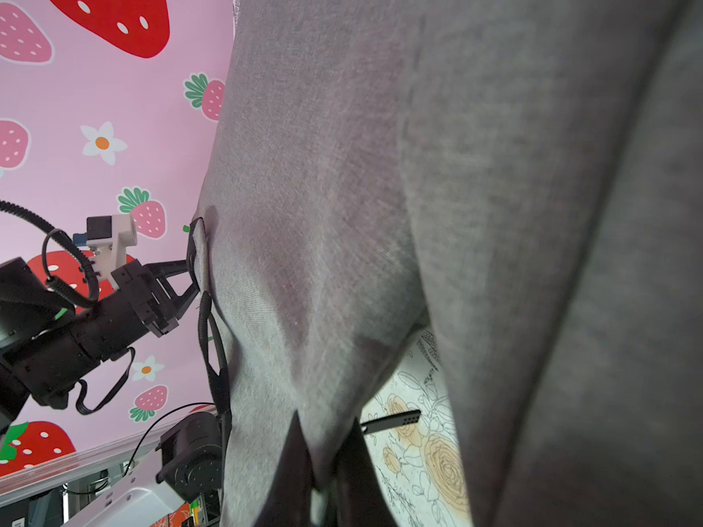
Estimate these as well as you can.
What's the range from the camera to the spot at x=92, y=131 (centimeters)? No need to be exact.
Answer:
around 44 centimeters
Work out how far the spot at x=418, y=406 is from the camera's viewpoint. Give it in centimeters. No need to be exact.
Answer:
around 20 centimeters
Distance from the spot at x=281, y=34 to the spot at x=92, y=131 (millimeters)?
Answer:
around 509 millimeters
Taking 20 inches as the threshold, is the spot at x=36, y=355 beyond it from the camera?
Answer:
no
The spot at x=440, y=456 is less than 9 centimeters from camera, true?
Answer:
no
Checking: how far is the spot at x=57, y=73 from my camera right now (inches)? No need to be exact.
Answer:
around 16 inches
